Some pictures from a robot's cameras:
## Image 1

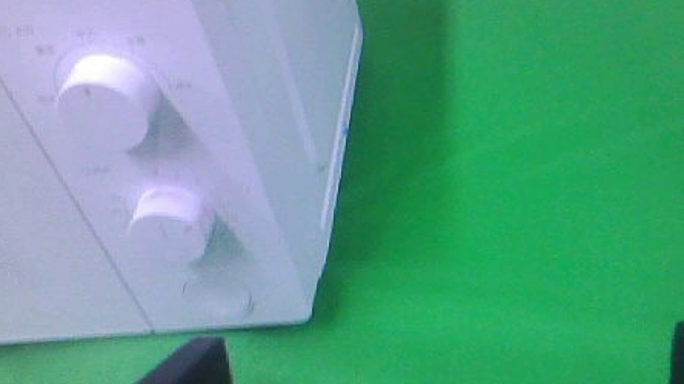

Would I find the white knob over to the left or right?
Left.
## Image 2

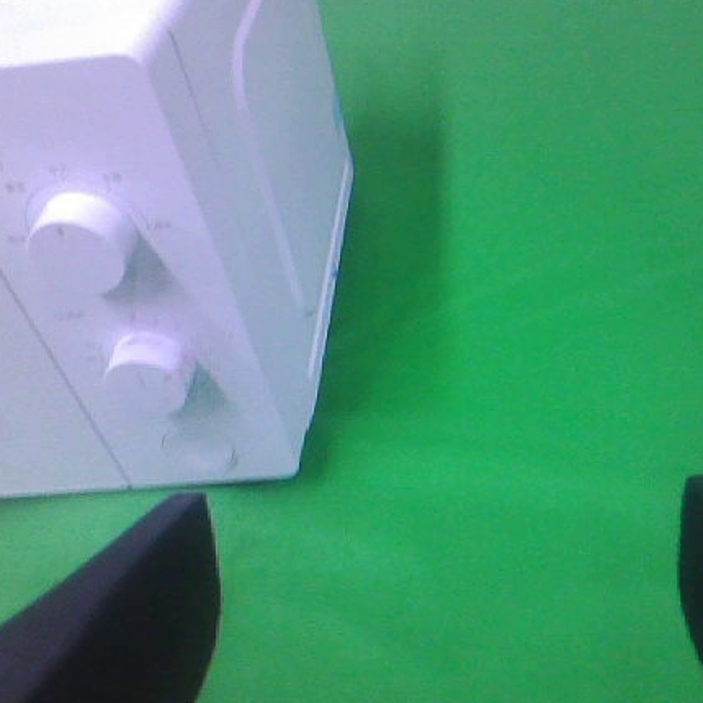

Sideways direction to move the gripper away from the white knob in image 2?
Right.
